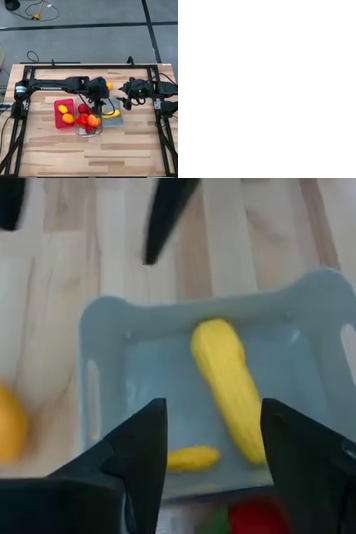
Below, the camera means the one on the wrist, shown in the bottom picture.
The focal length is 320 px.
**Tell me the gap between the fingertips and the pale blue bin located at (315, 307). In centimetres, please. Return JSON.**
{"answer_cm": 19.5}

